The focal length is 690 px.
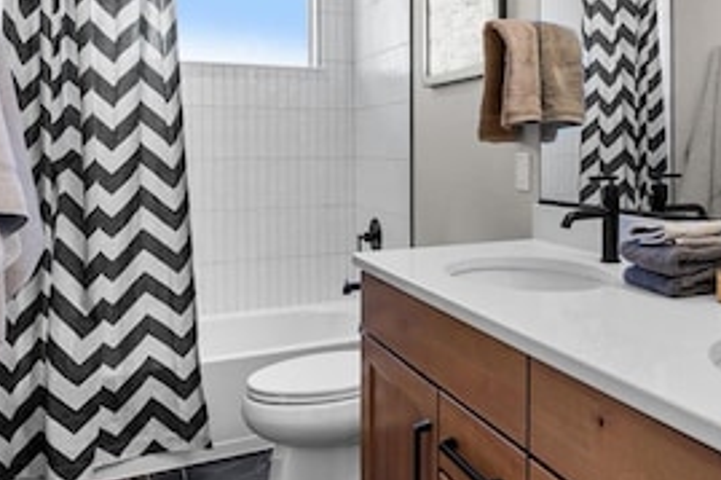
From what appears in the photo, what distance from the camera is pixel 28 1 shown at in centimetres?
253

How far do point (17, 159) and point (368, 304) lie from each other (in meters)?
0.93

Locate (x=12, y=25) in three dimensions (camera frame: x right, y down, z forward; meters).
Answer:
(-1.16, -0.75, 2.53)

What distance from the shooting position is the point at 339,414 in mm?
2110

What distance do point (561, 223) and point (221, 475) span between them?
161 centimetres

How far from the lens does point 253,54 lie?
11.0 feet

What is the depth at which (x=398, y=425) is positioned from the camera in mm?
1553

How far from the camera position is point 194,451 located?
284 cm

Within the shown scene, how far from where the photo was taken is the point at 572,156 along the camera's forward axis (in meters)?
1.76

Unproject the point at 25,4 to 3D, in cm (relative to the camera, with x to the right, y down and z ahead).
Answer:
(-113, -83, 253)

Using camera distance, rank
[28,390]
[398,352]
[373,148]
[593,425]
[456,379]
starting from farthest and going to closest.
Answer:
1. [373,148]
2. [28,390]
3. [398,352]
4. [456,379]
5. [593,425]

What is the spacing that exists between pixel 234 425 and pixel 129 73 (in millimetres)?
1398

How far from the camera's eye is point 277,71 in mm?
3354

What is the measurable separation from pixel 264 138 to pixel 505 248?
1804 millimetres

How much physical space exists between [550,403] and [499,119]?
1.09 meters

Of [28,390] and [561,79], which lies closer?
[561,79]

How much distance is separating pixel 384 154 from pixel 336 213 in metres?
0.52

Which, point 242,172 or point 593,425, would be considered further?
point 242,172

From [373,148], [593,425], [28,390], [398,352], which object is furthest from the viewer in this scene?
[373,148]

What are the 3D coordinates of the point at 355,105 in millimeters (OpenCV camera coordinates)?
(-1, -685, 3465)

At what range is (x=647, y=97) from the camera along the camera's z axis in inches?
58.4

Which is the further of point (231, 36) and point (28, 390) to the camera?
point (231, 36)

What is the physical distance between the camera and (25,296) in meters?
2.62
